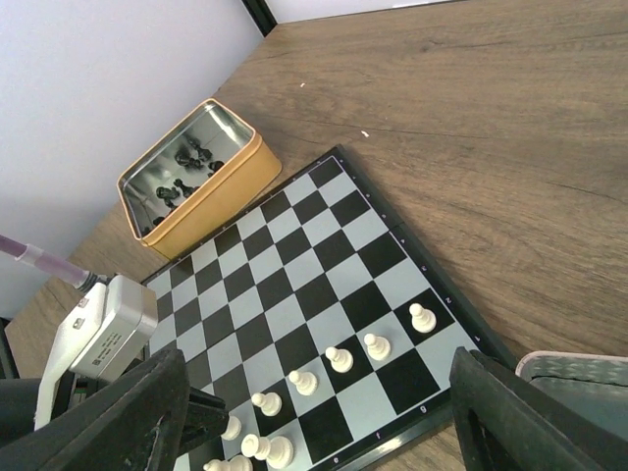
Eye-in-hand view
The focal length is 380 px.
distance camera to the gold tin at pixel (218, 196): 43.1 centimetres.
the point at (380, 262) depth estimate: 30.3 centimetres.
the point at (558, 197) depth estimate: 28.1 centimetres.
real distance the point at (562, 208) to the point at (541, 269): 5.2 centimetres.
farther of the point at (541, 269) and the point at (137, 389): The point at (541, 269).
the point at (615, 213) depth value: 25.6 centimetres.
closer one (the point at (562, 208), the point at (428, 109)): The point at (562, 208).
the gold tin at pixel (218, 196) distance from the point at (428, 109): 24.7 centimetres.
